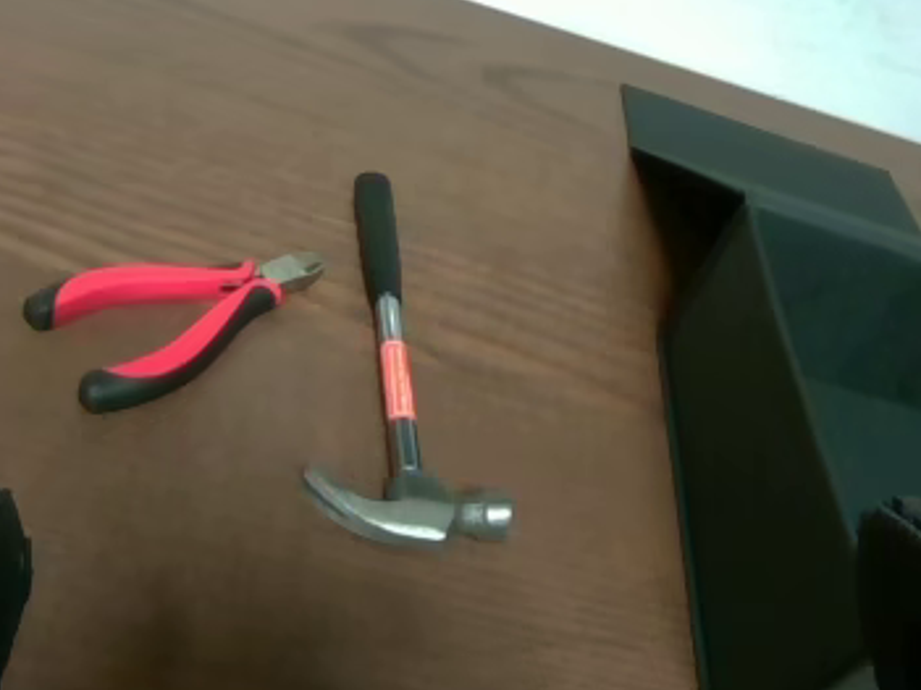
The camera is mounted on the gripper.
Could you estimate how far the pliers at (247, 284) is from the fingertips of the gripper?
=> 233 mm
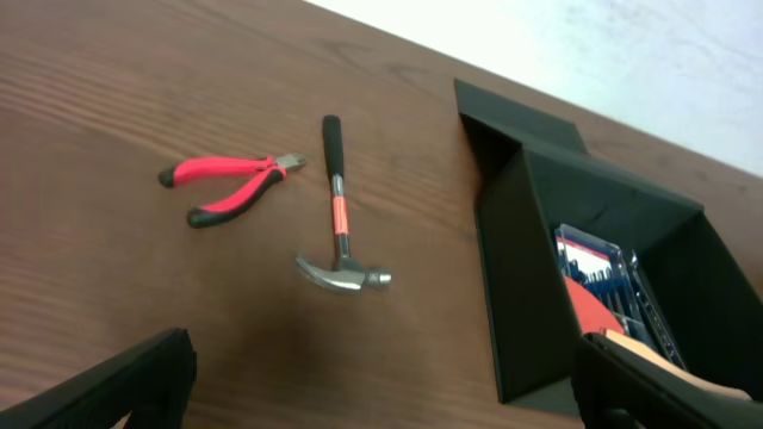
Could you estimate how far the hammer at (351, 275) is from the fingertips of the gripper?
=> 172 mm
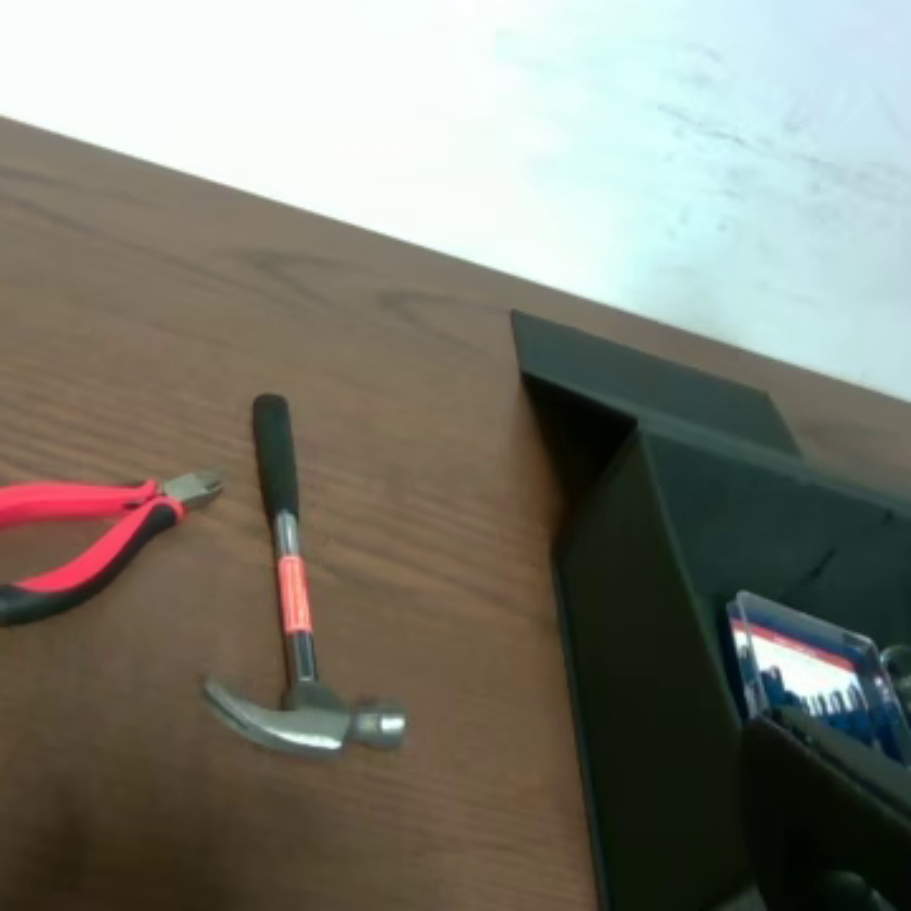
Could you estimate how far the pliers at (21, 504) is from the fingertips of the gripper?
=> 234 mm
